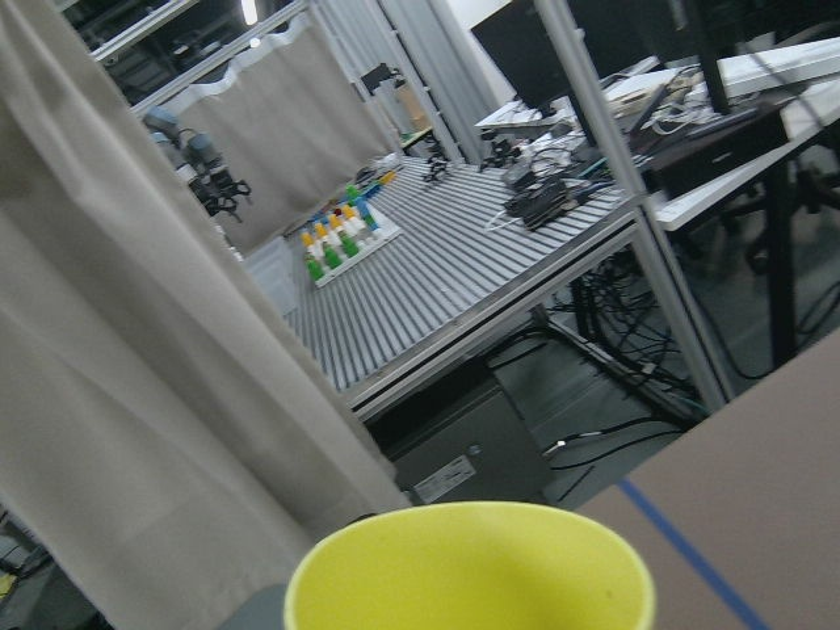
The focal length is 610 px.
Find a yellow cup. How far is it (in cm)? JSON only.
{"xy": [477, 565], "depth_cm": 17.1}
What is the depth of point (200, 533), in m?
0.780
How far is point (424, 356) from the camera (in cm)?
102.2
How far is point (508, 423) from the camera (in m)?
1.251
